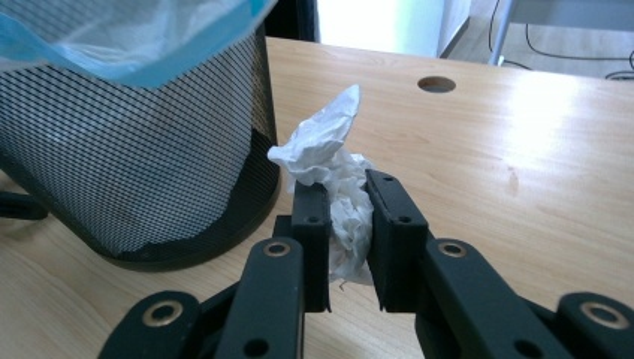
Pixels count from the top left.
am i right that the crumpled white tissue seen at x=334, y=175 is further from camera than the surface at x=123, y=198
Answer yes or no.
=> No.
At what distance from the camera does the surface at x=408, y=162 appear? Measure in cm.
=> Roughly 32.3cm.
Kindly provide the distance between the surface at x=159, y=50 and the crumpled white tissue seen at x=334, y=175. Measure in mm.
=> Roughly 85mm.
